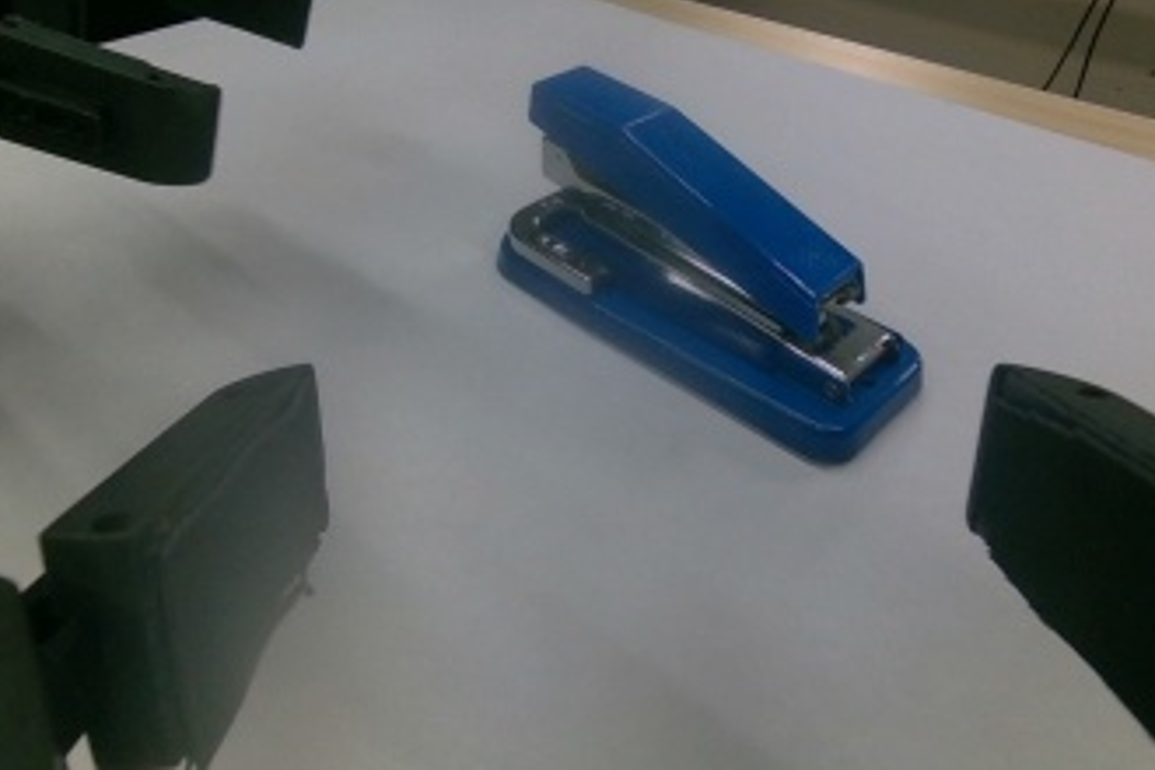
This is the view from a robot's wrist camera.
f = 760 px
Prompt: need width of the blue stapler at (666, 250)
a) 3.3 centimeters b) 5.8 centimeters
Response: b)

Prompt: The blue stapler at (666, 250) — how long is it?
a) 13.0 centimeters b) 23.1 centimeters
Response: a)

